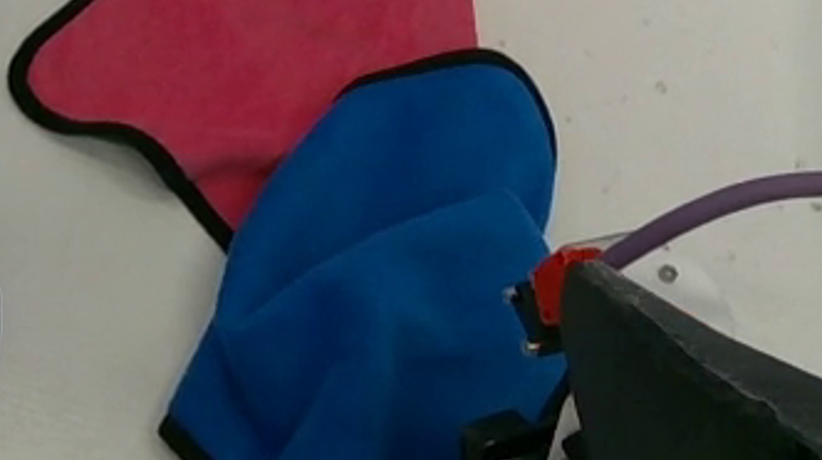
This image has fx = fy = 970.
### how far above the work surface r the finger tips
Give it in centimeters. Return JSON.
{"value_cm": 29.3}

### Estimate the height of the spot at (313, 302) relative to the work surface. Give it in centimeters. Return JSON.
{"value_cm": 5.6}

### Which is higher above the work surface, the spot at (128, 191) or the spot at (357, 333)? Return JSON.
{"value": "spot at (357, 333)"}

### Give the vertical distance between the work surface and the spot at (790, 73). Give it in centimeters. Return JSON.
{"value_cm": 0.0}

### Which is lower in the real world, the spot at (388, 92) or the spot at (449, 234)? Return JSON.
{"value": "spot at (388, 92)"}

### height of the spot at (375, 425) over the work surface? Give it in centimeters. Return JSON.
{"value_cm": 5.3}

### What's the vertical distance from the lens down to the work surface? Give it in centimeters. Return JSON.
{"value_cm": 43.3}

